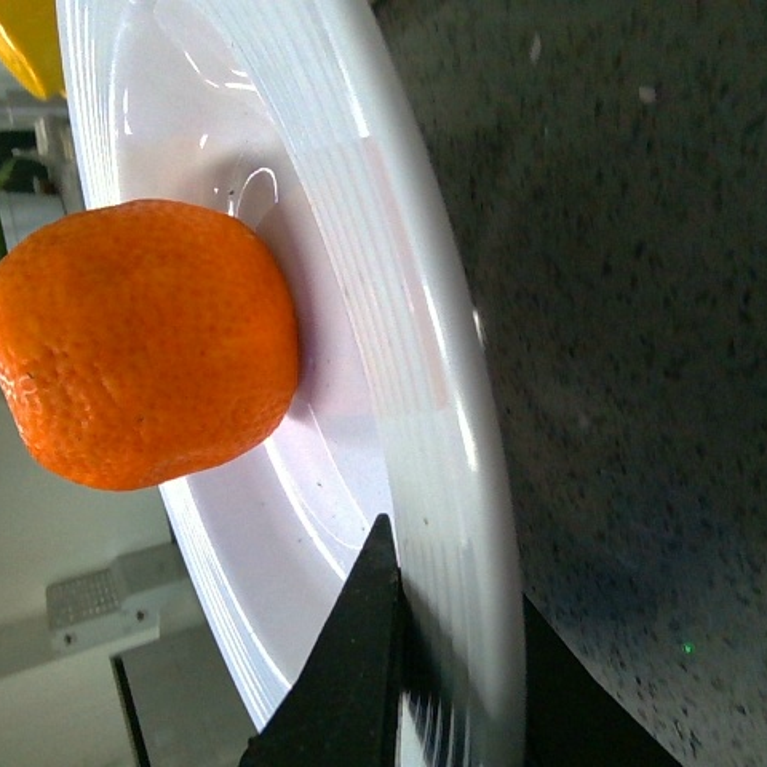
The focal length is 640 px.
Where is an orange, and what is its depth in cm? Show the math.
Pixel: (133, 339)
Endpoints: (0, 385), (291, 295)
Span in the image = √((291 - 0)² + (385 - 295)²) = 305 px
Physical span ≈ 6.5 cm
Depth = focal length × physical span / span in the image = 640 × 6.5 / 305 = 13.6 cm
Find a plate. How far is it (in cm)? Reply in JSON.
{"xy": [401, 320], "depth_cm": 6.2}
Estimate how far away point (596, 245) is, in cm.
13.9
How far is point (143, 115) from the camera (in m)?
0.162
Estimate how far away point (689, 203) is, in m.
0.119
